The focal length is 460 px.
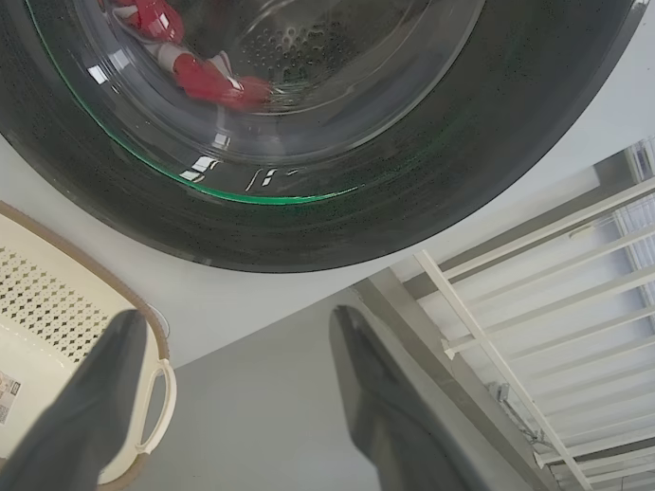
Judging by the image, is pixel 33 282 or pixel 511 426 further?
pixel 511 426

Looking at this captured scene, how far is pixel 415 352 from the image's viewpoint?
5.845 feet

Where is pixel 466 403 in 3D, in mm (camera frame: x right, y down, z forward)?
(541, 627, 1900)

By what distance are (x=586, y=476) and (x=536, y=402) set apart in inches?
27.31

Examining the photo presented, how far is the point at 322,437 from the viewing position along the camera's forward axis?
3.300 ft

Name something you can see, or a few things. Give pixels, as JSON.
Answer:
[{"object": "drum", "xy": [314, 47]}]

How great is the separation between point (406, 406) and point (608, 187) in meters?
1.71

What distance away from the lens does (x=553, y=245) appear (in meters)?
1.72

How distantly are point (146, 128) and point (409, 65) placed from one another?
0.23m

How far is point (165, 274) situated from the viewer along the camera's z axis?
1.669 feet

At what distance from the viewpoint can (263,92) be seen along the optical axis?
460mm

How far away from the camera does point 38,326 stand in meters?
0.51

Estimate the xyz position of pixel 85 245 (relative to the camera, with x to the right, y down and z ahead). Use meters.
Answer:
(-0.266, 0.000, 0.474)

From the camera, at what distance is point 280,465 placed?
829 millimetres

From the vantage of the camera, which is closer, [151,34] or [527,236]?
[151,34]

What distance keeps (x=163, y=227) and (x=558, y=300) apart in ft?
5.70

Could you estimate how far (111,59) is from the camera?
0.37 m

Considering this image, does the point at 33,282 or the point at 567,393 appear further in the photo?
the point at 567,393
